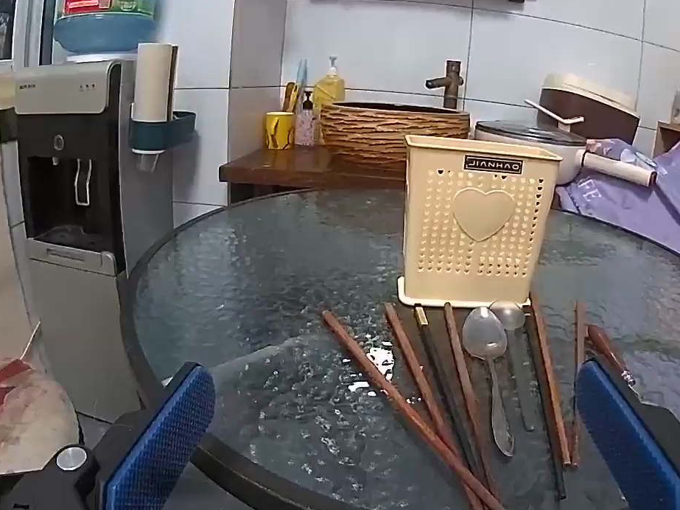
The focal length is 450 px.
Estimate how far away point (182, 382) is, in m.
0.094
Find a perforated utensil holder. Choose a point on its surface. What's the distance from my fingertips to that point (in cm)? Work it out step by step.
Where the fingertips would meet: at (395, 350), depth ≈ 13.1 cm
Perforated utensil holder: at (480, 233), depth ≈ 41.4 cm
Ahead = object depth − fingertip depth = 41.4 − 13.1 = 28.3 cm
Right of the fingertips ≈ 7.8 cm
Down from the fingertips ≈ -3.4 cm
Total distance = √(ahead² + right² + down²) = √(28.3² + 7.8² + (-3.4)²) = 29.6 cm
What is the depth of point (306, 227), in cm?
63.9
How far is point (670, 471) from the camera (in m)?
0.063
